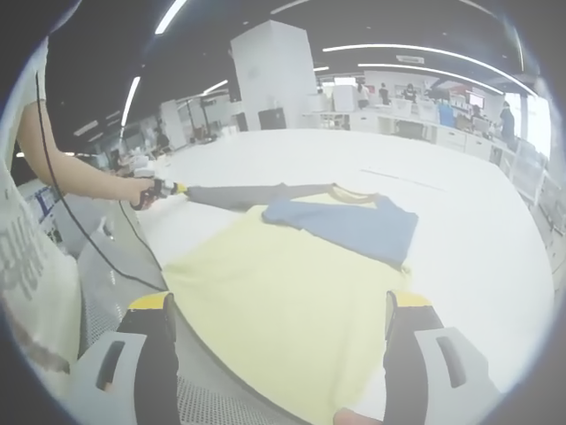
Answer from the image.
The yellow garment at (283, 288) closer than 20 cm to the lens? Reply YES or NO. NO
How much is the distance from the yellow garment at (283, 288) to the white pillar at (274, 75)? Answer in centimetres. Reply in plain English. Around 318.2 cm.
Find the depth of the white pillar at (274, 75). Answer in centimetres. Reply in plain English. 243.3 cm from the camera.
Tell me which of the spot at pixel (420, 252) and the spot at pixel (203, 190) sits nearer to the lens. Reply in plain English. It's the spot at pixel (420, 252).
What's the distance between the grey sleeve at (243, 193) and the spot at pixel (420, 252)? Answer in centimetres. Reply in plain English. I'd say 45.5 cm.
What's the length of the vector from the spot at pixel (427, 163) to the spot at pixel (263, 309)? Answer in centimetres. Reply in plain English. roughly 72.5 cm
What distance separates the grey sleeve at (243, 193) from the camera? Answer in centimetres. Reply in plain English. I'd estimate 52.3 cm.
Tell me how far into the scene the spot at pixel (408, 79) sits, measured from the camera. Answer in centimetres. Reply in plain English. 428.8 cm, roughly.
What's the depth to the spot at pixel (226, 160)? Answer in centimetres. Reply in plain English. That's 86.4 cm.
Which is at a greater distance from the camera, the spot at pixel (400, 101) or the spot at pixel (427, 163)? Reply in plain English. Farther: the spot at pixel (400, 101)
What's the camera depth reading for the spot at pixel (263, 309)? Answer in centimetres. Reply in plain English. I'd say 22.7 cm.
